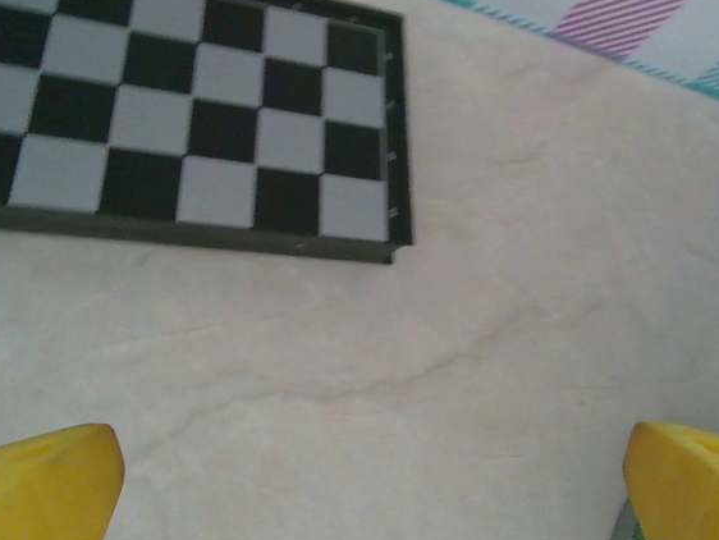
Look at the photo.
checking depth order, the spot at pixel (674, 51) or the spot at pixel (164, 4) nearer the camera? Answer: the spot at pixel (164, 4)
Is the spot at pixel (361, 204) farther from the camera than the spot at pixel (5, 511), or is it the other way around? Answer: the spot at pixel (361, 204)
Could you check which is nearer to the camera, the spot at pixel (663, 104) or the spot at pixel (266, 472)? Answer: the spot at pixel (266, 472)
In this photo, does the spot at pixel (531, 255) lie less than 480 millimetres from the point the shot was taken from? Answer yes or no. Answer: yes
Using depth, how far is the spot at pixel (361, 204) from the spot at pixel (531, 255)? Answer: around 154 millimetres
